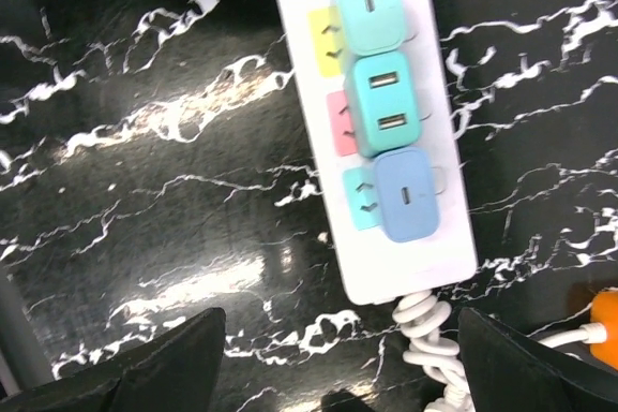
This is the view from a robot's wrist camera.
Someone directly in front of the camera, looking back at it, wants to face the blue plug located at (403, 174). Should they turn left or right?
left
One statement says the blue plug located at (403, 174) is right of the image centre; another says it is left. Which should be accepted, the second or the first?
the first
